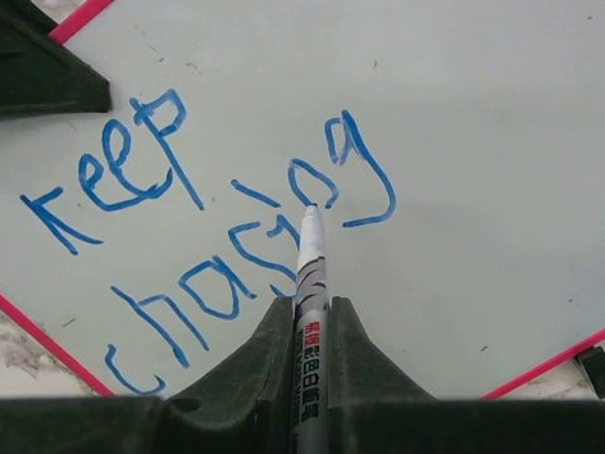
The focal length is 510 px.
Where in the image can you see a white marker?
(309,286)

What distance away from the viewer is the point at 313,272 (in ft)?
0.493

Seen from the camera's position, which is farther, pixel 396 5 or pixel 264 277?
pixel 264 277

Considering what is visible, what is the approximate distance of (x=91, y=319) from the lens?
10.55 inches

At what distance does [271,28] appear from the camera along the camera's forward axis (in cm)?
21.3

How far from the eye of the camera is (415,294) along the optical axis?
10.14 inches

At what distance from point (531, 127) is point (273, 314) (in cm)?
16.2

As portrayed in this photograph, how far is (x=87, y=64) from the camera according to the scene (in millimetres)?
217

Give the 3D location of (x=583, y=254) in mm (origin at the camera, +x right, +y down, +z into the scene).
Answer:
(145, 14, 247)

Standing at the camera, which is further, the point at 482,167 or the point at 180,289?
the point at 180,289

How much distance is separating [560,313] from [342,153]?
148 millimetres

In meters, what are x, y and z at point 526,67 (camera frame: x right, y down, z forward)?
(0.098, -0.070, 0.215)

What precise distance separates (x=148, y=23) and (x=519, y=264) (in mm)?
206

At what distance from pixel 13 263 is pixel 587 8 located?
29.0 cm

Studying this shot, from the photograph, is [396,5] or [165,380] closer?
[396,5]

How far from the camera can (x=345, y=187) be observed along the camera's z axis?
23.7 centimetres

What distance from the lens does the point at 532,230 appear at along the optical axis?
0.795 ft

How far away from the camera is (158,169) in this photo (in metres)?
0.237
